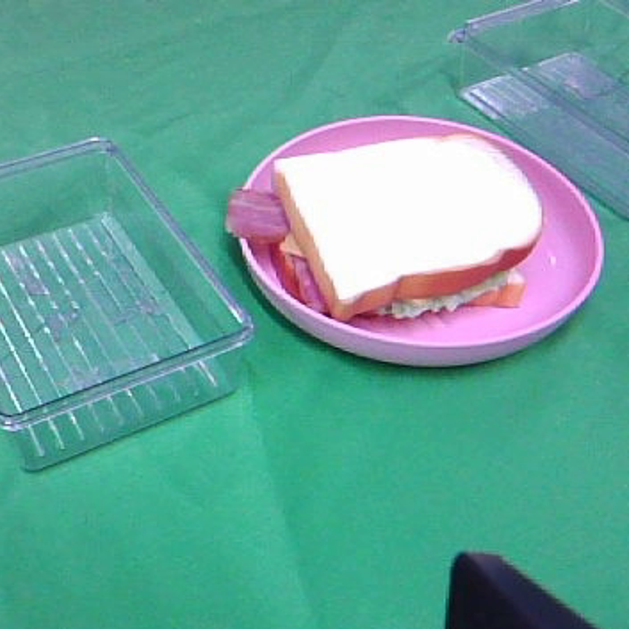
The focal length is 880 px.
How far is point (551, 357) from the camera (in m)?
0.486
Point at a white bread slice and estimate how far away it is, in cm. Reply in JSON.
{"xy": [414, 218], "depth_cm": 48.8}
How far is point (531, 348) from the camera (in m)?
0.489
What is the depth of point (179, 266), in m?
0.491
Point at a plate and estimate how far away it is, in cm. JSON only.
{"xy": [563, 266], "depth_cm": 51.7}
